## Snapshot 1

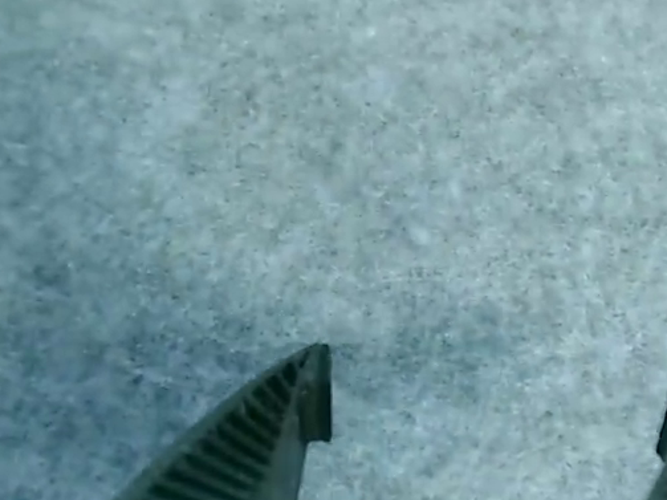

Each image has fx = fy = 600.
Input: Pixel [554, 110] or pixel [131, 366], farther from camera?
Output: pixel [554, 110]
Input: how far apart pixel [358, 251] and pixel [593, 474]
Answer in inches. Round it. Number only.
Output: 3
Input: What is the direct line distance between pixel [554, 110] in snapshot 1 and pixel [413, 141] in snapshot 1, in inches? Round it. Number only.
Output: 2
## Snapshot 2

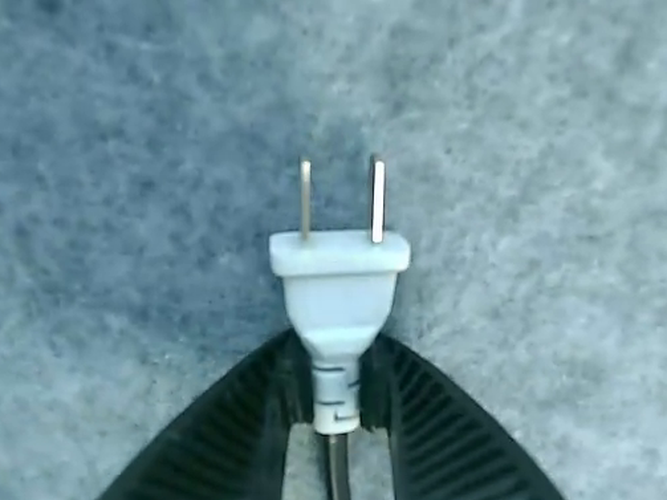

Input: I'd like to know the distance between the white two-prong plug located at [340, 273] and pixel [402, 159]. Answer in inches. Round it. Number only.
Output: 1
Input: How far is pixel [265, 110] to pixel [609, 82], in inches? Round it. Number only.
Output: 3
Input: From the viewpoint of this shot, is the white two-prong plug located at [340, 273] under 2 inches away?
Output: No
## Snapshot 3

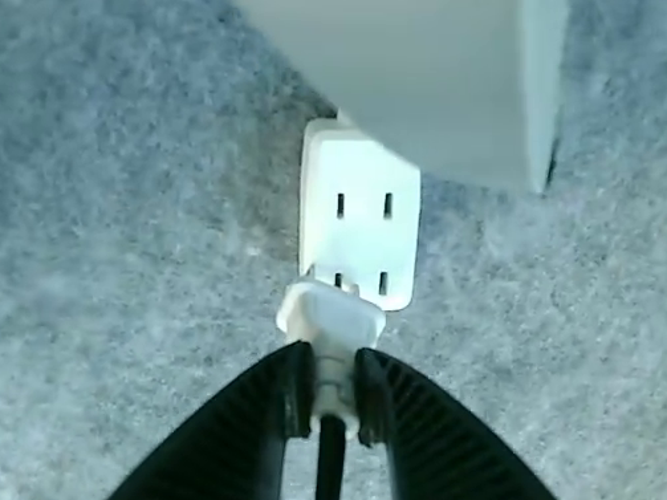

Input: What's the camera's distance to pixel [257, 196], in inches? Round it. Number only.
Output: 7
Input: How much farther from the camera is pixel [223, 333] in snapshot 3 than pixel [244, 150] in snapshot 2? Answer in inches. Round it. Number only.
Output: 3
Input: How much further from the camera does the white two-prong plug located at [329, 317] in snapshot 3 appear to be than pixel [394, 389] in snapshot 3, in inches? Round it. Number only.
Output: 1
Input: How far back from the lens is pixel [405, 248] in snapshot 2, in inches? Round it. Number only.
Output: 5
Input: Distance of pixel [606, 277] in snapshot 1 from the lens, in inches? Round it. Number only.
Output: 7
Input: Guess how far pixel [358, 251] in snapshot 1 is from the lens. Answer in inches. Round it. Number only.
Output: 7
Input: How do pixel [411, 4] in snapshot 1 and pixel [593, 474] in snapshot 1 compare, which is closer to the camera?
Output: pixel [593, 474] in snapshot 1
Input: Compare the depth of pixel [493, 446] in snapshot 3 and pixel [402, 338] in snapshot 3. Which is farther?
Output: pixel [402, 338] in snapshot 3
